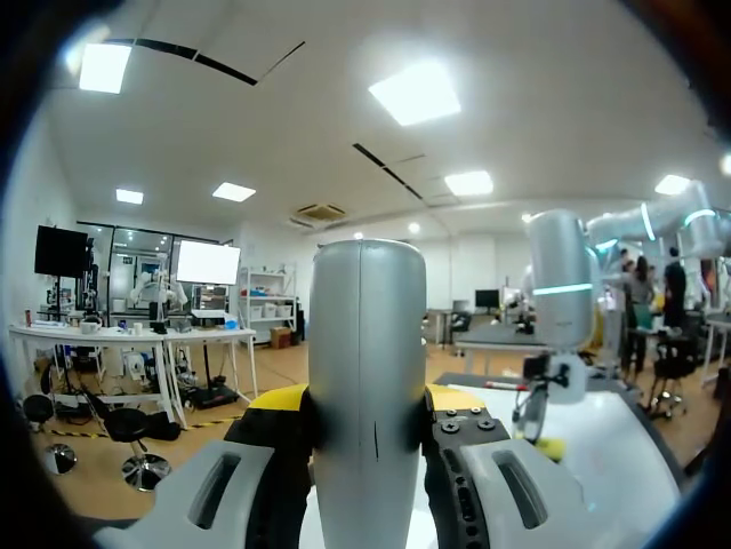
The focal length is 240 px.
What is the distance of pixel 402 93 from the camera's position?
1.416 m

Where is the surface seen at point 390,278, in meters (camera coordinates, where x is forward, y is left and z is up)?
(0.086, -0.007, 0.002)

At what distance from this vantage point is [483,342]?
1.482m

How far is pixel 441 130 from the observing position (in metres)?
2.001

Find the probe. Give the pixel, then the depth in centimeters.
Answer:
[366,344], 8.1 centimeters

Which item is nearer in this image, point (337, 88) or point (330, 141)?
point (337, 88)

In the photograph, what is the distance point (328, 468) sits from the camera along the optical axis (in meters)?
0.079

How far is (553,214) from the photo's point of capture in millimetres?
260

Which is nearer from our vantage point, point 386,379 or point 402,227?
point 386,379

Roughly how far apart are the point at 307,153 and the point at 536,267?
9.057 feet

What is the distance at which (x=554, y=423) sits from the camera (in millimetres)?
352

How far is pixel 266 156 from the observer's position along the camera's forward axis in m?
2.354

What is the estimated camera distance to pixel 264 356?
3590 mm

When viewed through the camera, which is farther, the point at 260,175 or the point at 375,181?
the point at 375,181

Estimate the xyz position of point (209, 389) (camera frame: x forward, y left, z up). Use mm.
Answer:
(1814, 1584, -1038)

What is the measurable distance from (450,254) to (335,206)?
2.583 metres

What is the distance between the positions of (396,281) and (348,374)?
0.122ft

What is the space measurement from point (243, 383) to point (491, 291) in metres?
4.359
